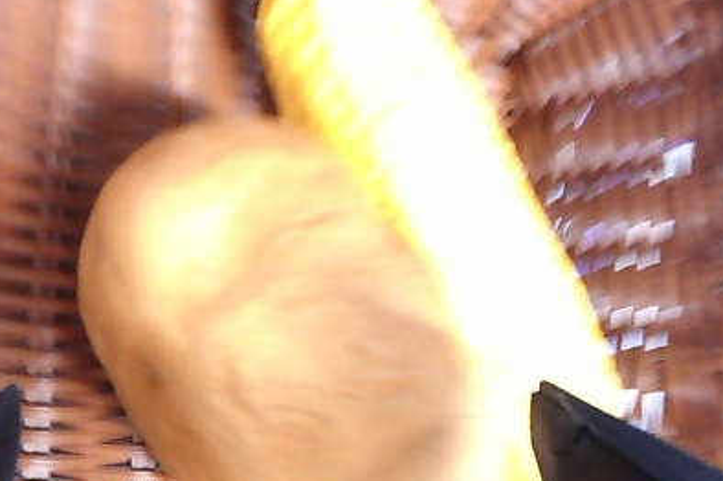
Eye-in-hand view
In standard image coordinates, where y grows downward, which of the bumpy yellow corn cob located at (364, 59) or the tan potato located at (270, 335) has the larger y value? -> the tan potato
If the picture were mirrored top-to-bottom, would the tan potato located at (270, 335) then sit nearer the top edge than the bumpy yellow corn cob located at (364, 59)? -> yes
